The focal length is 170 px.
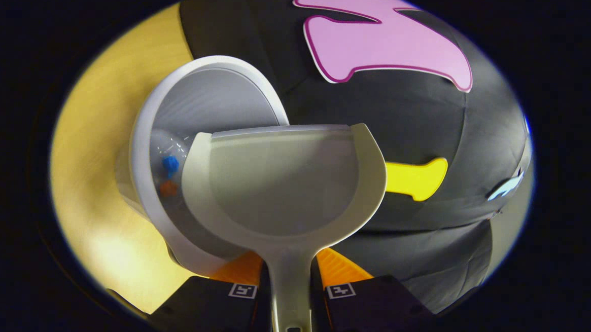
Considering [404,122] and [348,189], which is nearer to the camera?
[348,189]

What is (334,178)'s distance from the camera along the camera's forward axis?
16.1cm

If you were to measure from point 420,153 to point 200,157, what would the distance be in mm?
380

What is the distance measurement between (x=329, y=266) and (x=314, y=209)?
6.8 centimetres

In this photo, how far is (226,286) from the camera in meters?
0.058

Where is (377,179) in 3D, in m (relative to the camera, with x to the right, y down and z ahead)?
(0.078, 0.014, 0.140)

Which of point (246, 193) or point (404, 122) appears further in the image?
point (404, 122)

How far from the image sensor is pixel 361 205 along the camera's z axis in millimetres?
138

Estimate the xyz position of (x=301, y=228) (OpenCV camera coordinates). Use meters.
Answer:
(0.006, 0.067, 0.143)

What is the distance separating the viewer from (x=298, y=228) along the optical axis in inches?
5.62

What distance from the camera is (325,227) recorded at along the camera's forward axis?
0.141 metres

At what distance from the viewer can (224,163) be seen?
16.3 centimetres

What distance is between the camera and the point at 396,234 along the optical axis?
466 mm

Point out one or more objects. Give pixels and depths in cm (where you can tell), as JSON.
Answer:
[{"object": "blue scrap", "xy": [170, 164]}, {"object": "pale dustpan", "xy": [280, 188], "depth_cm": 15.8}, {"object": "orange scrap", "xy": [169, 188]}]

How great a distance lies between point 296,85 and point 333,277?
30.6 cm

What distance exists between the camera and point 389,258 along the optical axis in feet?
1.488

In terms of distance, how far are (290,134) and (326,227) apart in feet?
0.373

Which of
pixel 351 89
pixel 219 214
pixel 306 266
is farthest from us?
pixel 351 89
